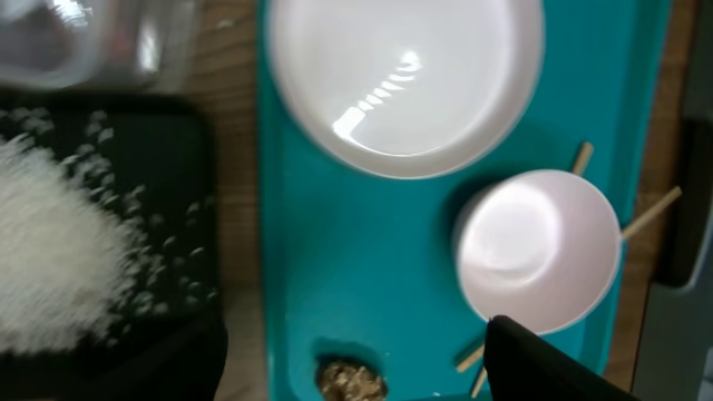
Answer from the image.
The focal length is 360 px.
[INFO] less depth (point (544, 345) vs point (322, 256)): Point (544, 345).
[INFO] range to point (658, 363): 33.9 centimetres.
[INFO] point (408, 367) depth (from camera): 30.8 centimetres.
